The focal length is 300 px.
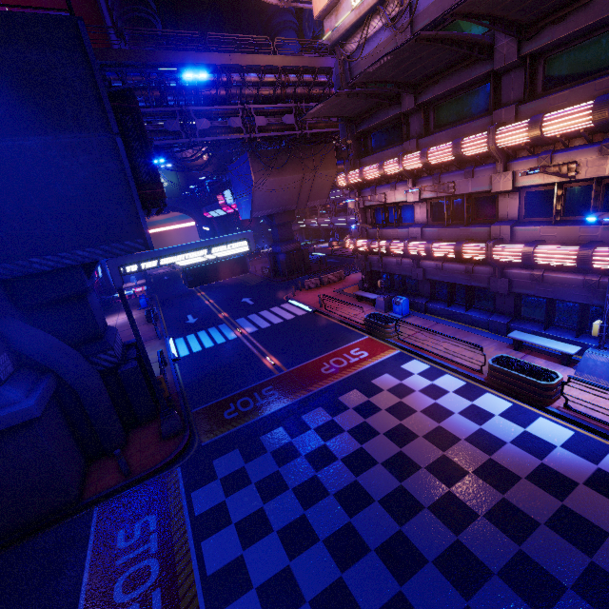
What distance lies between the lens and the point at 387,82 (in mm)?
14453

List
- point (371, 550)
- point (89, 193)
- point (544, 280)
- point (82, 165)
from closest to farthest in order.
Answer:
1. point (371, 550)
2. point (82, 165)
3. point (89, 193)
4. point (544, 280)

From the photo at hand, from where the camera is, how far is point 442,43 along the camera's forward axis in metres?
11.1

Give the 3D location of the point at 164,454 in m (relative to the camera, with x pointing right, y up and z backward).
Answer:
(-5.27, -5.63, -11.44)

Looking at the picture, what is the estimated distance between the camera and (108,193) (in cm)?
988

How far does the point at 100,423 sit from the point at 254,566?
787cm

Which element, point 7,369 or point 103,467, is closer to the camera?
point 7,369

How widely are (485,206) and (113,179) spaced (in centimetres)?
1589

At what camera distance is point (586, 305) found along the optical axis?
12.4 meters

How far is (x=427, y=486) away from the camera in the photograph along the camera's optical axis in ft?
28.3

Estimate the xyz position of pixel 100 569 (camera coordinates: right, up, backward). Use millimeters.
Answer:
(-5383, -6990, -8031)

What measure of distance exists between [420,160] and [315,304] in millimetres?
12904

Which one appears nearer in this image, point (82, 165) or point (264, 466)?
point (82, 165)

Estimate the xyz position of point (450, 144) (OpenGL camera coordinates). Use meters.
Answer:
(6.75, 7.40, -14.06)

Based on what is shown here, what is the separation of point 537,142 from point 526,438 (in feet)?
34.8

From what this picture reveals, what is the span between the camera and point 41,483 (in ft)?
30.7

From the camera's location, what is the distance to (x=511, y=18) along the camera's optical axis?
10414 millimetres

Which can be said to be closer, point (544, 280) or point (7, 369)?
point (7, 369)

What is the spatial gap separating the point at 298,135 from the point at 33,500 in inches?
1158

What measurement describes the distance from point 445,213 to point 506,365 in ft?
28.5

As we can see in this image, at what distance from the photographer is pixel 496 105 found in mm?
13094

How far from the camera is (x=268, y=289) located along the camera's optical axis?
3309cm

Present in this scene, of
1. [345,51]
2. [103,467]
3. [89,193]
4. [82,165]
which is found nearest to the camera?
[82,165]
